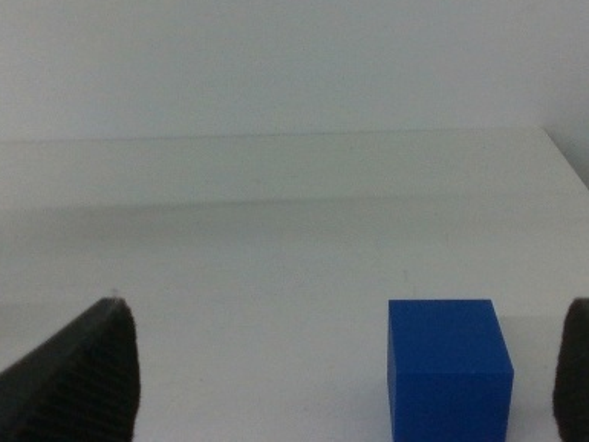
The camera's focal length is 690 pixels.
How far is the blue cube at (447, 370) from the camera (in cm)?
28.9
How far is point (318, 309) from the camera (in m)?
0.42
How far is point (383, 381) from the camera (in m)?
0.36
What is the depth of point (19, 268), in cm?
46.9
